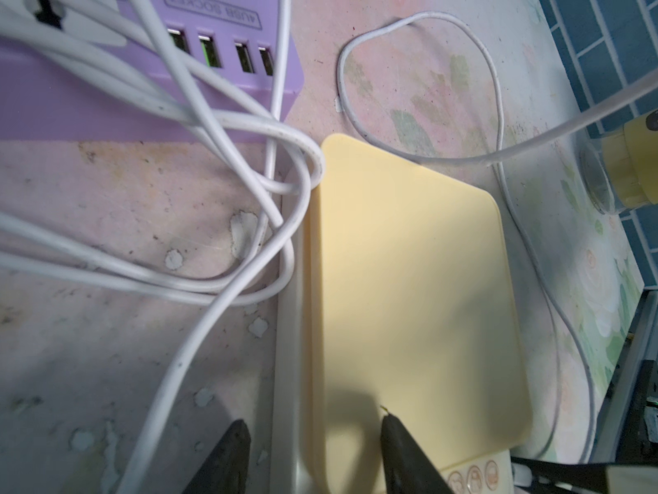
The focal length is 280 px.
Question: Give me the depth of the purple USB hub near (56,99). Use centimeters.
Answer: 7.5 centimeters.

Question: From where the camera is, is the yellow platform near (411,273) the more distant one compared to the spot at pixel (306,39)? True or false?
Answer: False.

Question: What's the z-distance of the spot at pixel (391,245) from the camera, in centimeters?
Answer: It's about 12.2 centimeters away.

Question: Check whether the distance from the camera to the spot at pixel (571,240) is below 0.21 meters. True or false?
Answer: False.

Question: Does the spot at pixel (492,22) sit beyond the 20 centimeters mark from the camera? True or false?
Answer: True.

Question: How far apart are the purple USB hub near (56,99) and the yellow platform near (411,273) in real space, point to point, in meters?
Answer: Just about 0.133 meters.

